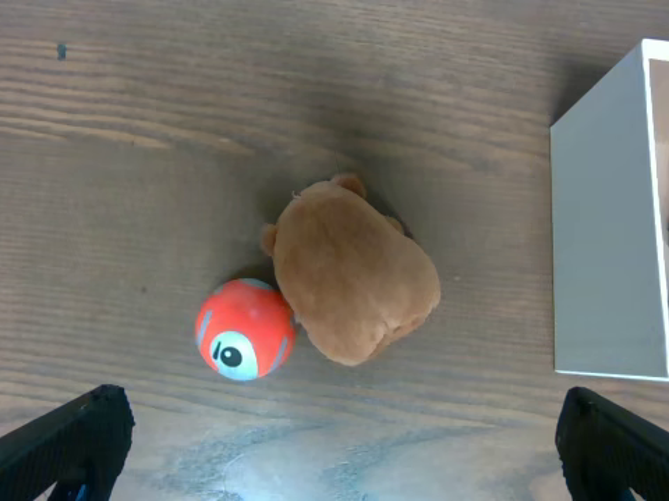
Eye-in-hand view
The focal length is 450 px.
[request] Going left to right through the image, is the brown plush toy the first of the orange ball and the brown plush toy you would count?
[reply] no
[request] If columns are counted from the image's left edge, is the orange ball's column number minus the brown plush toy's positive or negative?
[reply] negative
